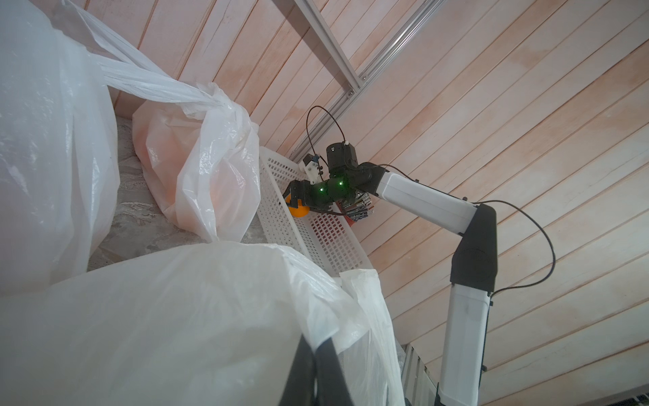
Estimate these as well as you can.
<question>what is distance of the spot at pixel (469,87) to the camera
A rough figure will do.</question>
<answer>Approximately 65 centimetres</answer>
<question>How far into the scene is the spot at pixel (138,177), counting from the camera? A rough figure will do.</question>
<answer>Approximately 37 centimetres</answer>
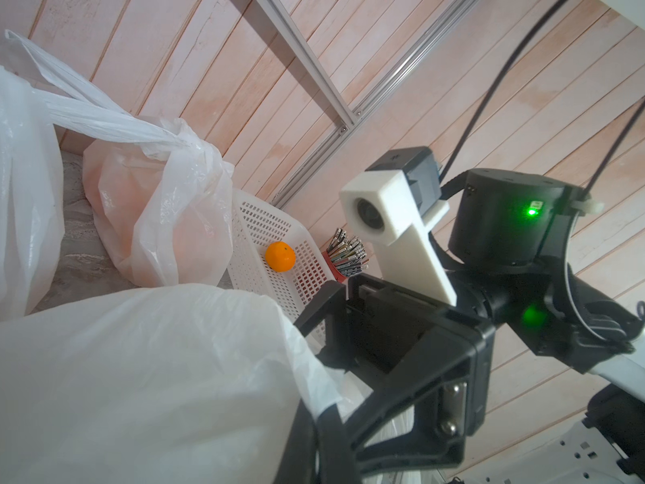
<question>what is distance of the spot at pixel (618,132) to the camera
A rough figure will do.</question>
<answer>Approximately 60 centimetres</answer>
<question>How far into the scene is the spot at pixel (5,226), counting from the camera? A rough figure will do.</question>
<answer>Approximately 15 centimetres</answer>
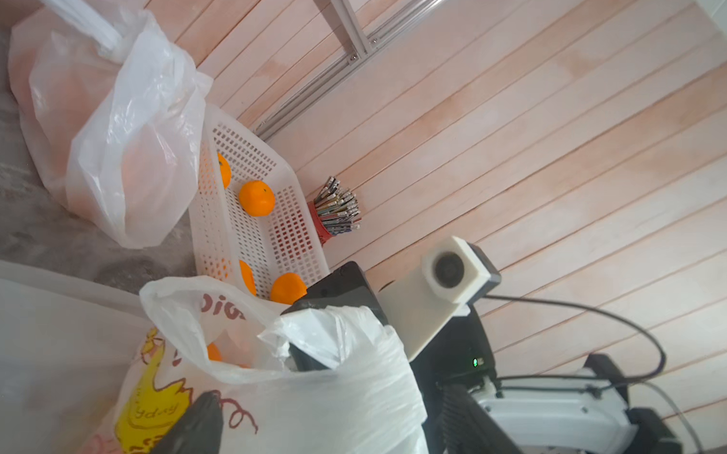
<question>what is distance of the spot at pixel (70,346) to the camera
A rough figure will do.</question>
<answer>Approximately 28 centimetres</answer>
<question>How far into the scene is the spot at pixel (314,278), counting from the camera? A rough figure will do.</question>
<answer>Approximately 62 centimetres</answer>
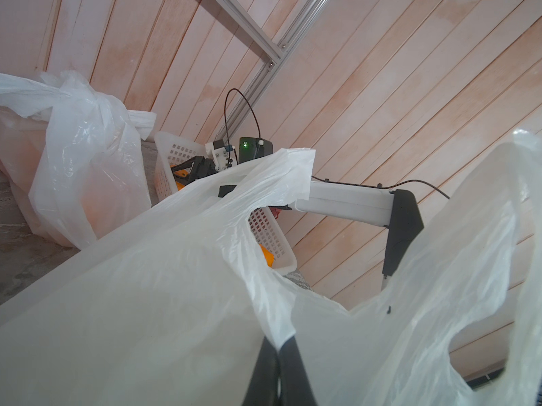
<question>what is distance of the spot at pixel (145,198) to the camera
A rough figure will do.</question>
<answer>Approximately 32 centimetres</answer>
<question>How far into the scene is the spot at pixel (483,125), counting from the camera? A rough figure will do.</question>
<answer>Approximately 53 centimetres</answer>
